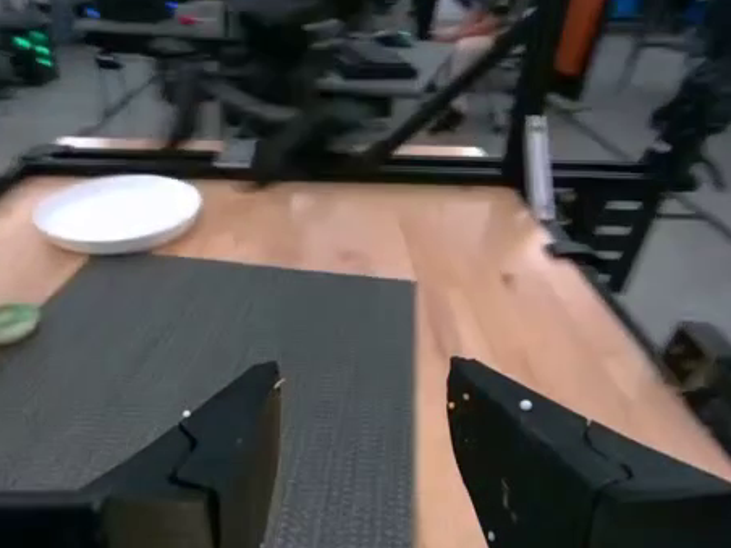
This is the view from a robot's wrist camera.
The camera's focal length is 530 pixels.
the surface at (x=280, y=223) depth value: 0.654 m
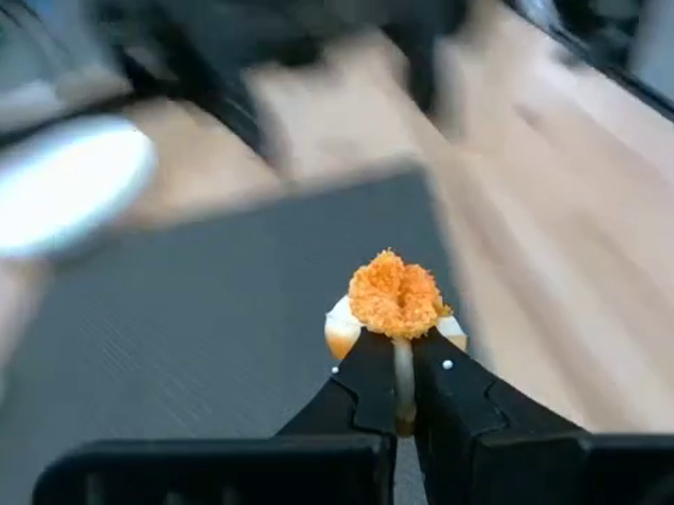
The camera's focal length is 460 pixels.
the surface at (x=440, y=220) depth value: 0.343 m
